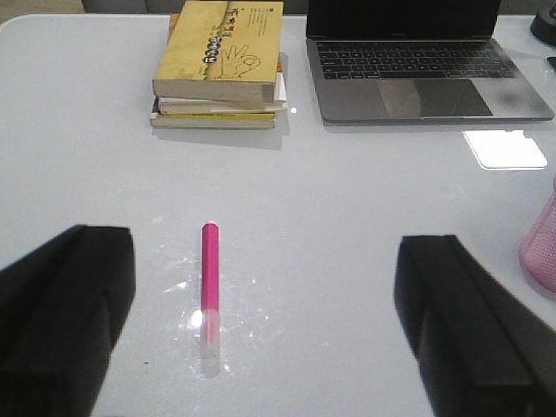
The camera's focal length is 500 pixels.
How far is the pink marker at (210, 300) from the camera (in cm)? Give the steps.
Physical span ≈ 12.4 cm
Opposite edges: (210, 223), (210, 357)
Span in the image = 357 − 223 = 134 px
Distance from the camera = focal length × physical span / span in the image = 500 × 12.4 / 134 = 46.3 cm
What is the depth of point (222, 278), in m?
0.46
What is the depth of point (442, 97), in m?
0.67
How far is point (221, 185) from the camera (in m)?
0.55
